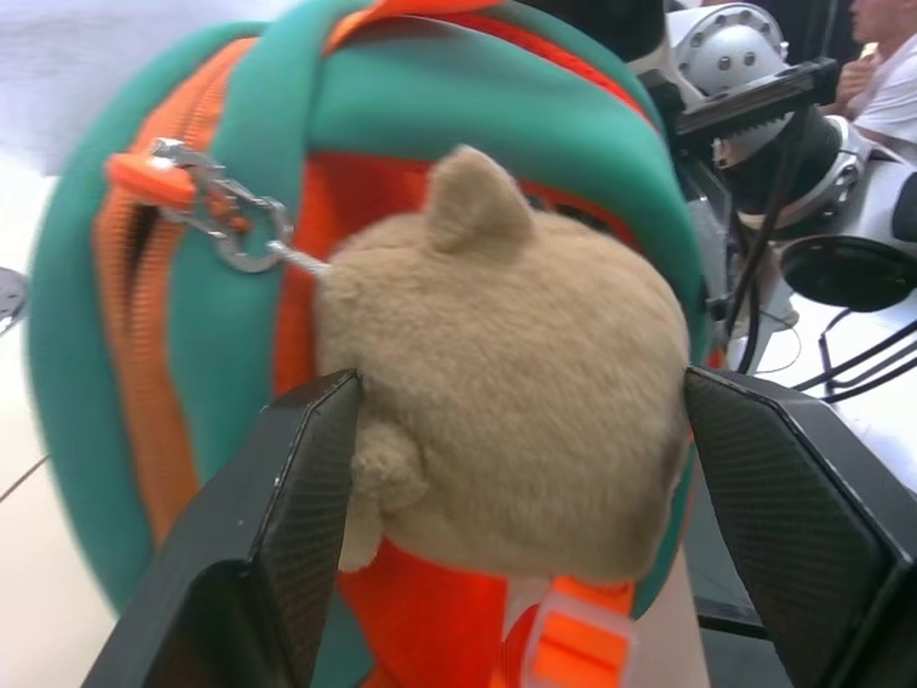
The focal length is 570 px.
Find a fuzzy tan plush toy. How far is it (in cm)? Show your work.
Pixel: (517, 350)
Endpoints: (503, 169), (503, 575)
Span in the image = 575 − 169 = 406 px
Actual span ≈ 7.0 cm
Distance = focal length × actual span ÷ span in the image = 570 × 7.0 ÷ 406 = 9.8 cm
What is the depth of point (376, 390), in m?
0.097
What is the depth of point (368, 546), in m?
0.100
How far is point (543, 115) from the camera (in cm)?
11.5
